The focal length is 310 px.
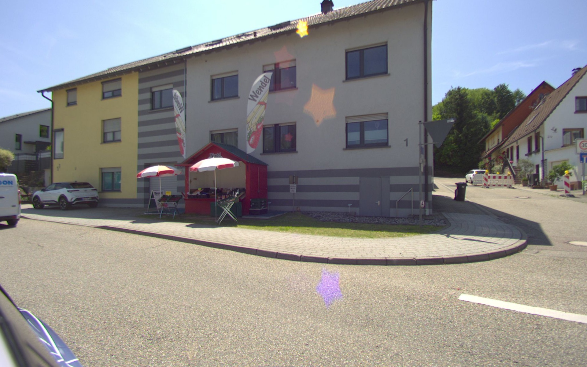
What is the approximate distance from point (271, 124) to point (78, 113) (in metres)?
14.3

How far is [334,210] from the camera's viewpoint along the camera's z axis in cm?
1259

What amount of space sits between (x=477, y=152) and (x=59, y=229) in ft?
195

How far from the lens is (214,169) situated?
10.2 meters

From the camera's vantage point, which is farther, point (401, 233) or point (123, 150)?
point (123, 150)

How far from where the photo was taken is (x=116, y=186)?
18425mm

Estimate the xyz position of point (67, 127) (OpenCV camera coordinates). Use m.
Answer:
(-14.67, -3.57, 20.24)

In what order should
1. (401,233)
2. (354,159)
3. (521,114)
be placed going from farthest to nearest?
(521,114), (354,159), (401,233)

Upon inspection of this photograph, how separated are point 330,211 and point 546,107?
1146 inches

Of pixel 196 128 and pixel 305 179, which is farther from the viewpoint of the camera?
pixel 196 128

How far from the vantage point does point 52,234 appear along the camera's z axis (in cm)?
958

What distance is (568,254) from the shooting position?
5.83 metres

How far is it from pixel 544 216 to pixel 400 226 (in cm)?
639

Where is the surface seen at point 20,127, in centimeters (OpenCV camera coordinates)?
(-2996, -601, 3399)

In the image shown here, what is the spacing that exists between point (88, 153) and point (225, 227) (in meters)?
14.7

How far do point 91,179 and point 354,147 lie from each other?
54.3ft

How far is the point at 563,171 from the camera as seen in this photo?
2101 centimetres

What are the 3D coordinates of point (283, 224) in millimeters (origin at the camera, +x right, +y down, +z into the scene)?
(-167, 1325, 9772)

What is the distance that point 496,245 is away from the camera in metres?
6.23

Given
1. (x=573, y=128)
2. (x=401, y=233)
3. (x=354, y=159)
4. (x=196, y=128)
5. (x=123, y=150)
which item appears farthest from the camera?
(x=573, y=128)

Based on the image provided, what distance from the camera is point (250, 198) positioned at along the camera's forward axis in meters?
12.1

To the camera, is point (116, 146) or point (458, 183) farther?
point (116, 146)

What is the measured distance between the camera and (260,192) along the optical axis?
12.8 metres
